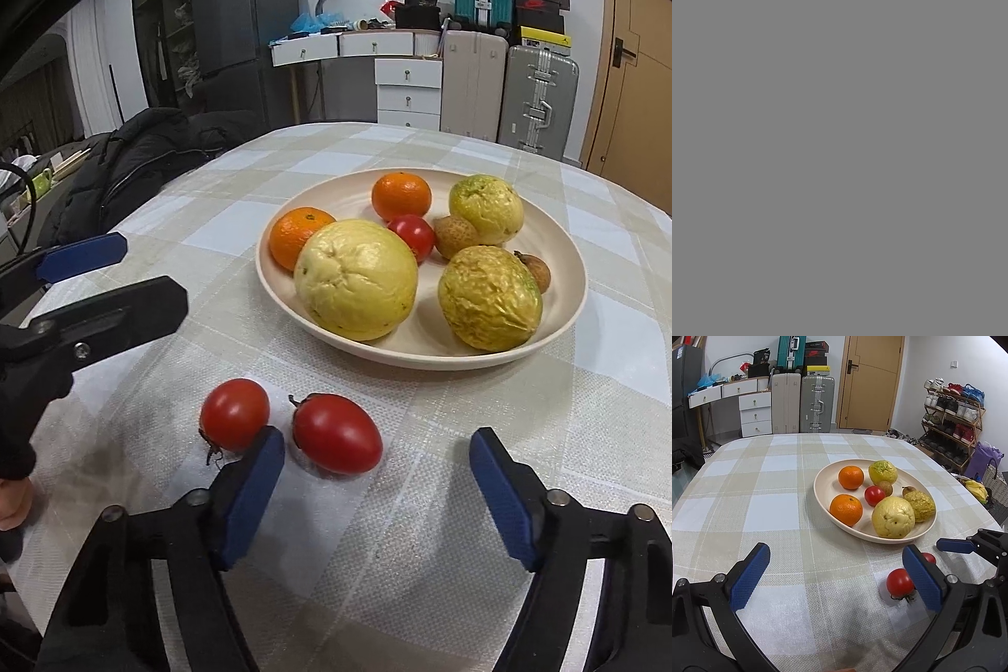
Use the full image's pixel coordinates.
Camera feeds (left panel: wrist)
How wide is the large guava @ (356, 280), so I know how far to open the claw? Give it in millimetres.

Around 54 millimeters, I'd say.

Which of the large guava @ (356, 280) and the tomato @ (413, 235) is at the greater distance from the camera?

The tomato is the more distant one.

Estimate, in the real 3D scene, the distance from the tomato @ (413, 235) to the table @ (624, 409). Give it in millimetres.

My estimate is 156 millimeters.

